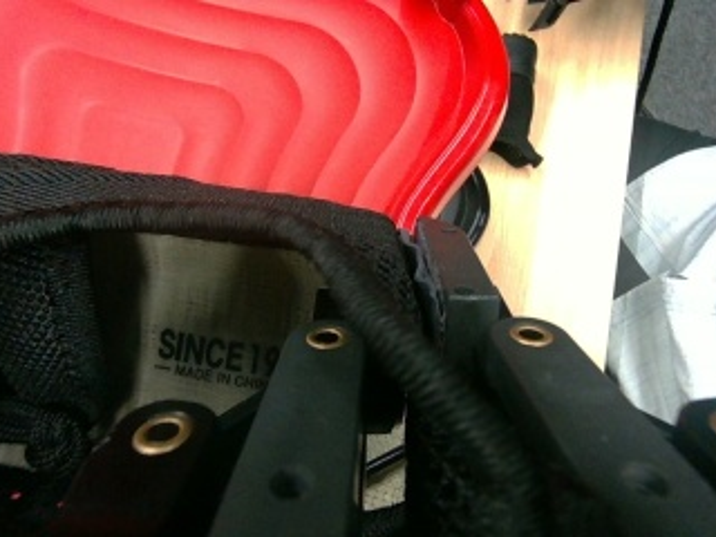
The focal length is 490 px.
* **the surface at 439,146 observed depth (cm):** 21.9
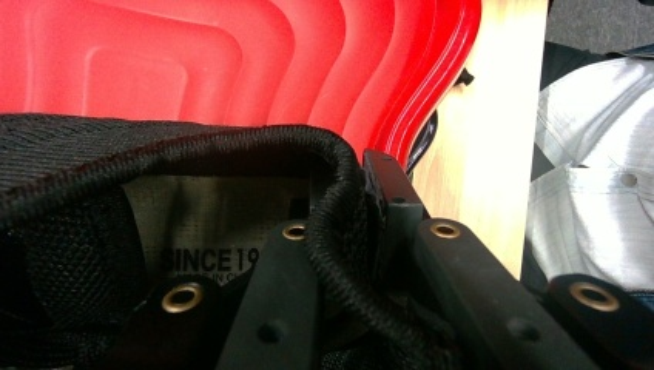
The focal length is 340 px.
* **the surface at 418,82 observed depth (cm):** 16.8
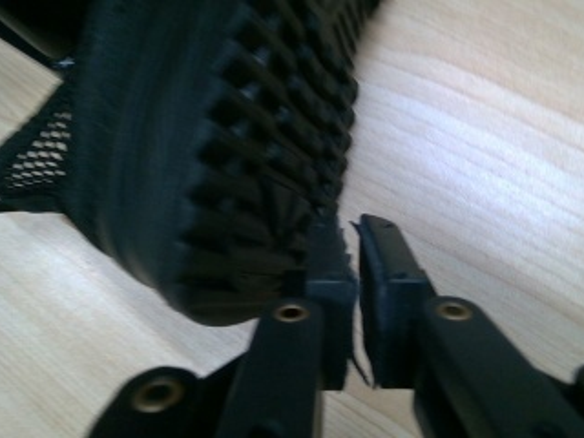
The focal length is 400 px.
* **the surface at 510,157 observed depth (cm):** 15.8
